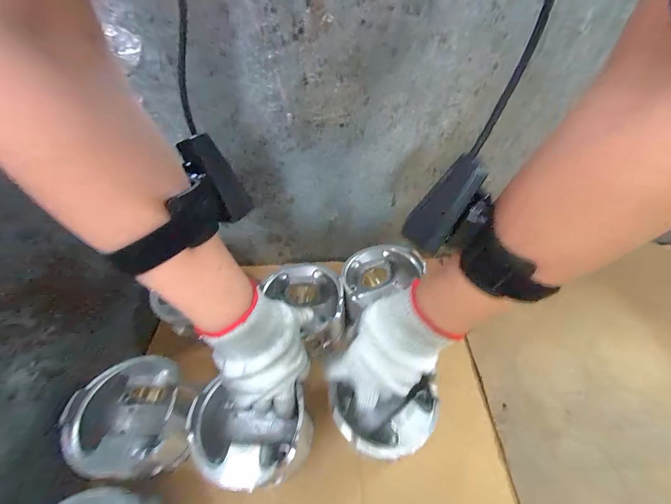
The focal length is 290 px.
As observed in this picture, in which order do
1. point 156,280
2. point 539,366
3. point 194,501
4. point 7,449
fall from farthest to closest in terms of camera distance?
point 539,366 > point 194,501 > point 7,449 > point 156,280

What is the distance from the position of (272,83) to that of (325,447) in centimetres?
42.3

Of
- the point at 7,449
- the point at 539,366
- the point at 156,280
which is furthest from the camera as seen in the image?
the point at 539,366

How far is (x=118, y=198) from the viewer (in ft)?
0.506

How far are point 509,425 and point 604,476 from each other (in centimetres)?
9.2

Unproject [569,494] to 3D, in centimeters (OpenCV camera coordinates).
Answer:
(23.9, 24.8, 29.9)

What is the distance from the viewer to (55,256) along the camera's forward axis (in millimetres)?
293

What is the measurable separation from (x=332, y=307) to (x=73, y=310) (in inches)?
11.88

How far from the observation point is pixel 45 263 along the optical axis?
0.938ft

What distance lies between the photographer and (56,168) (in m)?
0.139

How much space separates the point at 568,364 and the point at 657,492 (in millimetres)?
129

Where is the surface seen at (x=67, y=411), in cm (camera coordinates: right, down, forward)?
(-26.9, 16.0, 29.4)

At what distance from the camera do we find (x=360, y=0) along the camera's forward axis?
0.864 ft

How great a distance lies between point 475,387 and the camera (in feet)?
1.229

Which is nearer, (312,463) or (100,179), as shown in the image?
(100,179)

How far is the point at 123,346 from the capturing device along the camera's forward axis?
39.2cm

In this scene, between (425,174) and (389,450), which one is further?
(425,174)

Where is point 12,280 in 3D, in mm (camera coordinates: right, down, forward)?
(-287, 26, 260)

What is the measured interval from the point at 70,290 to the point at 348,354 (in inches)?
11.78

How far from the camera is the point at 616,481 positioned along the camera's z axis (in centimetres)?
30.3

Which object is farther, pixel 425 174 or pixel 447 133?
pixel 425 174

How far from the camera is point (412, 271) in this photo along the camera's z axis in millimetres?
408

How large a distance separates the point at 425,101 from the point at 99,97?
298 millimetres
